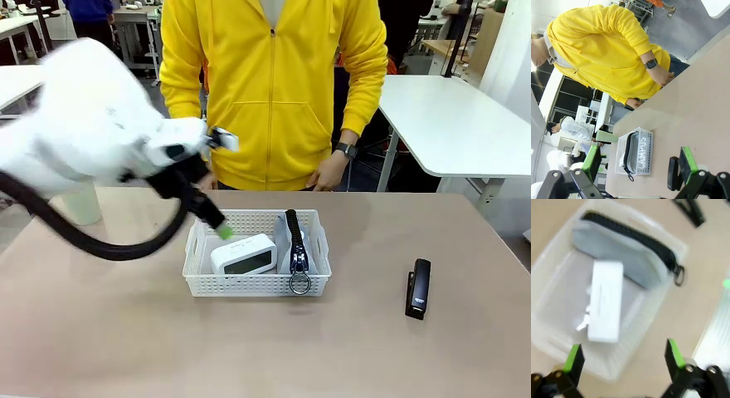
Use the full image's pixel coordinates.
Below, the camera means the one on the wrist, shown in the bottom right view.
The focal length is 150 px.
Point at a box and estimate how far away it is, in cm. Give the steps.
Position in the image: (605, 301)
Opposite edges: (596, 342), (603, 260)
Apparent size = sqrt((603 - 596)^2 + (342 - 260)^2) = 82 px
Physical size ≈ 13.3 cm
Distance from the camera = focal length * physical size / apparent size = 150 * 13.3 / 82 = 24.3 cm
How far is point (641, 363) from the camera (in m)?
0.31
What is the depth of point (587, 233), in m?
0.24
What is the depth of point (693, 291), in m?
0.34
